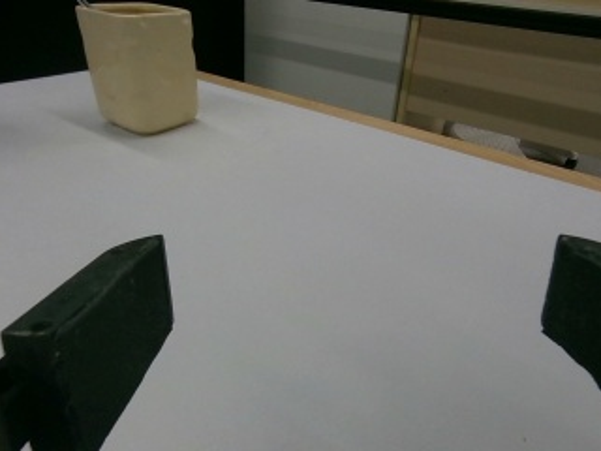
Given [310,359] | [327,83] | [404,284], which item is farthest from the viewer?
[327,83]

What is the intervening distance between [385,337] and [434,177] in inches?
7.97

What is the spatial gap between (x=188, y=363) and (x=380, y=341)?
0.09 m

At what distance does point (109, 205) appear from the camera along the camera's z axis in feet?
0.98

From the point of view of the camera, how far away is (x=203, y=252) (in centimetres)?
25.7

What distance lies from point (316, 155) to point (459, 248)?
0.17 metres

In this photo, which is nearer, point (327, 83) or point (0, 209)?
point (0, 209)

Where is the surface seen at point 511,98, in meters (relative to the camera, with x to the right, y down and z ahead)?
(0.690, -0.414, 1.292)

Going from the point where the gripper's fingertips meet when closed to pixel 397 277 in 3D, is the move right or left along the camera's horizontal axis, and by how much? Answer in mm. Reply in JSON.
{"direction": "right", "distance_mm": 44}

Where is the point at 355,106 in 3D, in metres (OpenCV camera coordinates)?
(0.221, -0.471, 1.603)

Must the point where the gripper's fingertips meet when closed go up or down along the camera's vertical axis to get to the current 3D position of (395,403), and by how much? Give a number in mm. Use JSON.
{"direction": "down", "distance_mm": 70}

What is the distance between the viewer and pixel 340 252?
261 mm

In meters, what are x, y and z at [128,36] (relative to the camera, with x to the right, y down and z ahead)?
(-0.148, -0.163, 0.358)

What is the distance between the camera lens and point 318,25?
60.68 inches

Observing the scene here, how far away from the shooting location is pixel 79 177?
13.16 inches

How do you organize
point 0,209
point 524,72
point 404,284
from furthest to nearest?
point 524,72
point 0,209
point 404,284

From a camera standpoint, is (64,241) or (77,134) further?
(77,134)

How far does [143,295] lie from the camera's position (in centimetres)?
7.3

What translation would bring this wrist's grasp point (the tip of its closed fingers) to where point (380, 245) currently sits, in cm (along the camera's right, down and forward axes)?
(3.9, 0.7, 15.9)

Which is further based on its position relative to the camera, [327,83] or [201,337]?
[327,83]

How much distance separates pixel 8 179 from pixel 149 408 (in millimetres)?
255

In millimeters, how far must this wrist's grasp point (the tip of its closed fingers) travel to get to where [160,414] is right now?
113

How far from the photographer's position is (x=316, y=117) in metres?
0.49

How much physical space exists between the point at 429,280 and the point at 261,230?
114mm

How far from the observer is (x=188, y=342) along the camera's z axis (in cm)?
19.7

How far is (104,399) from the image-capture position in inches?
2.52
